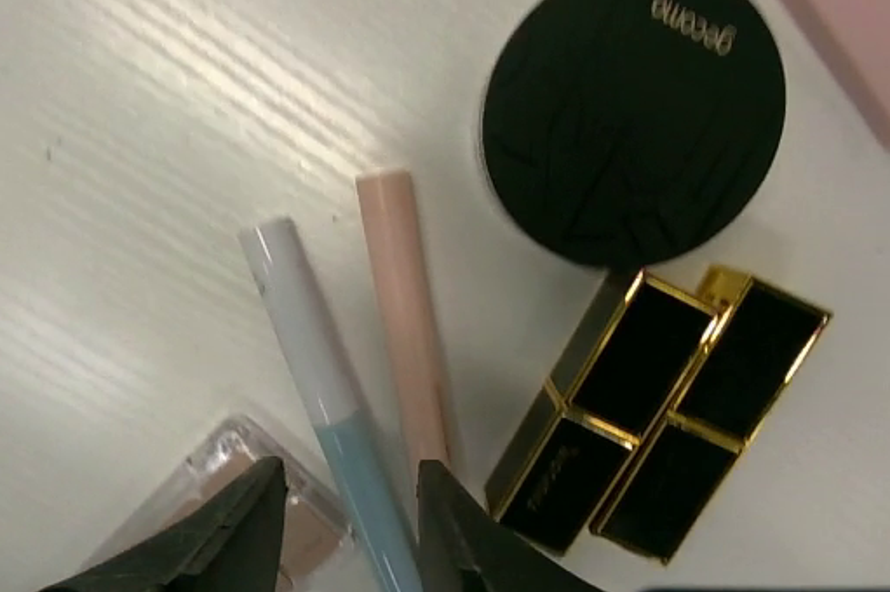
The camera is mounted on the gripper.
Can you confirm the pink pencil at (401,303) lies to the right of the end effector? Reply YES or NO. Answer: YES
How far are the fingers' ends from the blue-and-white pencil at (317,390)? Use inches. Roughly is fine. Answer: Something like 2 in.
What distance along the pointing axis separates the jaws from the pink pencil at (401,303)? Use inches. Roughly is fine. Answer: 2 in more.
